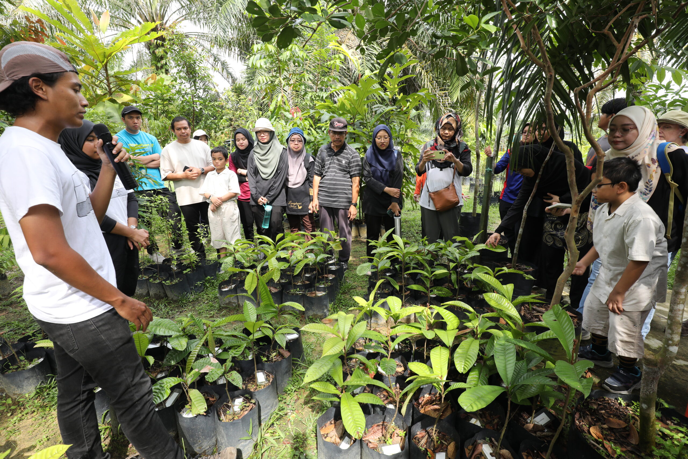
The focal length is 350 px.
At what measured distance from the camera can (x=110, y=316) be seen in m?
1.24

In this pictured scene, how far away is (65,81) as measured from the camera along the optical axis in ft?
3.71

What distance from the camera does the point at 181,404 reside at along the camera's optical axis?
1753 mm

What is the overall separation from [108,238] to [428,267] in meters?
2.12

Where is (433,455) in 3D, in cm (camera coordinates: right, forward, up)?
(37, 145, -95)

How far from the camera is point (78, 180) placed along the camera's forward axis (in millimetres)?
1236

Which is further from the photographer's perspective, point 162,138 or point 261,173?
point 162,138

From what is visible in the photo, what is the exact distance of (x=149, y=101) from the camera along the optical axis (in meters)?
3.38

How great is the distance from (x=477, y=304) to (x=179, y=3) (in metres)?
15.7

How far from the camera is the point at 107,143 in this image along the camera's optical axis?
4.66 feet

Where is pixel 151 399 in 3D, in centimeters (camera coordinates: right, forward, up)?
(-77, 138, -68)

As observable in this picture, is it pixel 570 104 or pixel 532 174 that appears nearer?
pixel 570 104

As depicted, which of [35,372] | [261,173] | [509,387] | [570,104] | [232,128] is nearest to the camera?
[509,387]

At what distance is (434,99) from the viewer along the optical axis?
1003cm

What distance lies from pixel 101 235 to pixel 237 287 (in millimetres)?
1983

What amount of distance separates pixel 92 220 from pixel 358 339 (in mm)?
1599

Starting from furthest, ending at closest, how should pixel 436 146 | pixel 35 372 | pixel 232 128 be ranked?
pixel 232 128, pixel 436 146, pixel 35 372

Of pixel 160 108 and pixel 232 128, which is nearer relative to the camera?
pixel 160 108

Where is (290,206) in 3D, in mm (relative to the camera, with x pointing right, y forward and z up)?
(-648, 4164, 281)

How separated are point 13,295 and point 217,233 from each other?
84.4 inches

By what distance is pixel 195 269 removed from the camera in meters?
3.69

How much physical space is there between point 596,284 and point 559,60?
1.32m

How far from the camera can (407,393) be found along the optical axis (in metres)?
1.74
